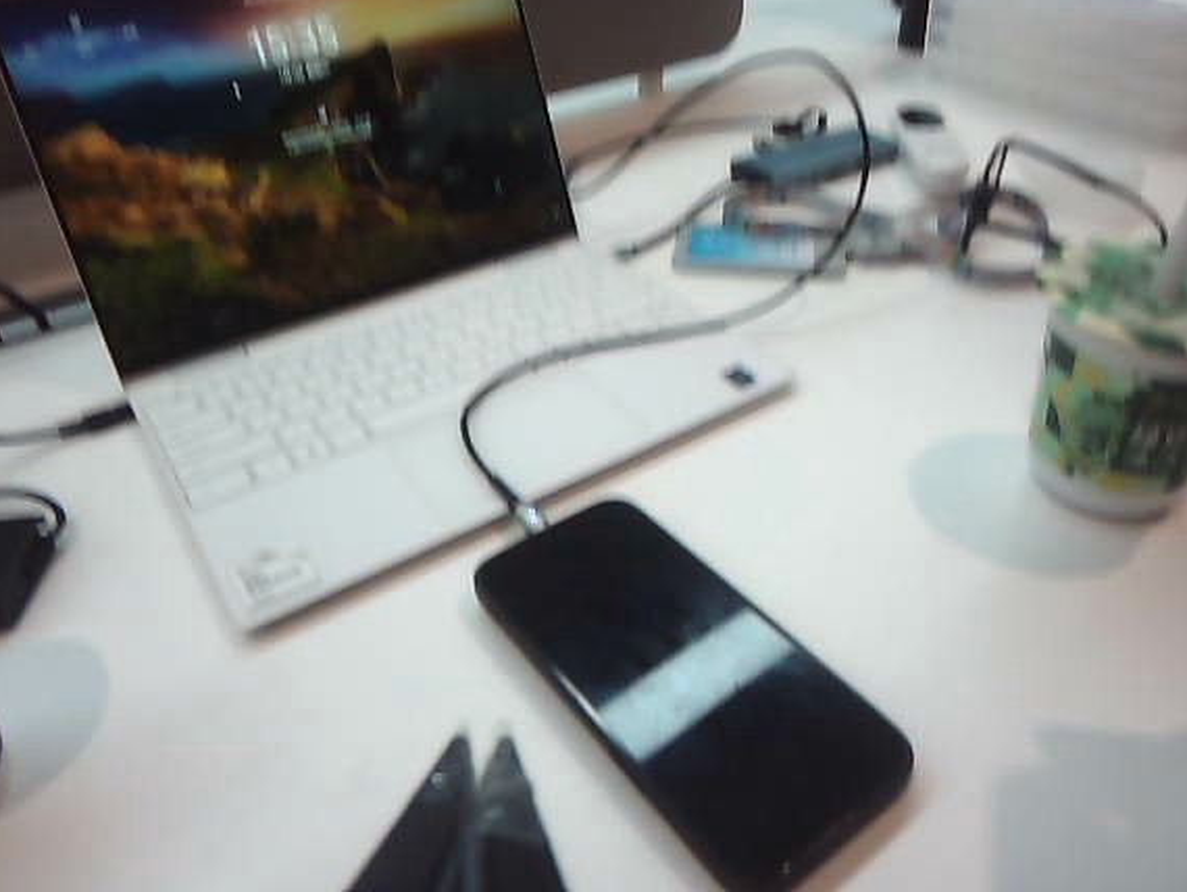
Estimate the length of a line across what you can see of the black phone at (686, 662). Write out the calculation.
Actual size ≈ 16.0 cm
Opposite edges: (565, 521), (840, 842)
Size in pixels = √((840 - 565)² + (842 - 521)²) = 423 px
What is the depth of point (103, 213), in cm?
49.8
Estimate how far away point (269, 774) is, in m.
0.323
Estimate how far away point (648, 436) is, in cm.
45.8
